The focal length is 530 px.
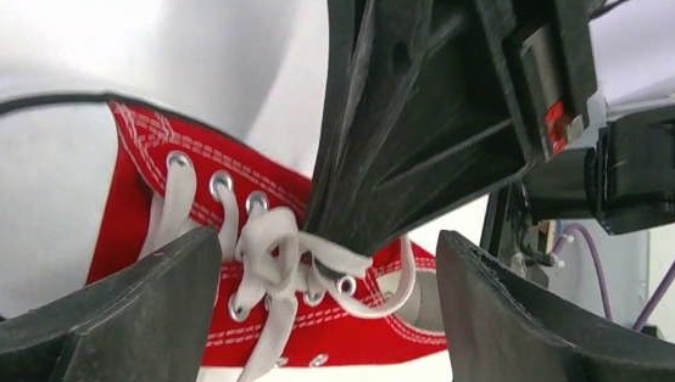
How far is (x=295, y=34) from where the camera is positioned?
27.6 centimetres

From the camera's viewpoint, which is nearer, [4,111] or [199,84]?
[4,111]

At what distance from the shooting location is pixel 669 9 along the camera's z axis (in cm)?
61.2

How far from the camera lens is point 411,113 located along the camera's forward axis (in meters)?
0.16

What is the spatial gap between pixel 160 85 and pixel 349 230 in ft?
0.33

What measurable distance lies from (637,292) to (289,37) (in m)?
0.78

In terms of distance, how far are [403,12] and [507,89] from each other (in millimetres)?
40

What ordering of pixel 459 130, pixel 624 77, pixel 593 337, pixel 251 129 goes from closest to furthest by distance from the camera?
pixel 593 337 < pixel 459 130 < pixel 251 129 < pixel 624 77

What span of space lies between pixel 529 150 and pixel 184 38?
147mm

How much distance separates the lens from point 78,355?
74mm

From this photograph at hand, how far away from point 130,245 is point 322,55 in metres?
0.17

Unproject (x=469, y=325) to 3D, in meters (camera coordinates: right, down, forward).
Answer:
(0.027, 0.028, 0.108)

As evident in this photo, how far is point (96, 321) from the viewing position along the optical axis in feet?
0.27

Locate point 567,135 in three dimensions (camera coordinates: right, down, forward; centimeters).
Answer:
(7.2, -1.7, 16.4)

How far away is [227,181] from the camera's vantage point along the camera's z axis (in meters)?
0.18

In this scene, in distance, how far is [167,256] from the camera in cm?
11.8

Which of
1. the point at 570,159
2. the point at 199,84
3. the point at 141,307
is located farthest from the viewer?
the point at 570,159

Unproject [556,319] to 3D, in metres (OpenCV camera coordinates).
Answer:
(0.035, 0.020, 0.084)

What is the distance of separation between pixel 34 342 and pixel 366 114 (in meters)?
0.11

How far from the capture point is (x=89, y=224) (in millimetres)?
144

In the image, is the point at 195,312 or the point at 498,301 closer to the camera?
the point at 498,301

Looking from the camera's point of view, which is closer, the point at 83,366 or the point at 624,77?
the point at 83,366

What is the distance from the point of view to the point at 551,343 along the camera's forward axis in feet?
0.23
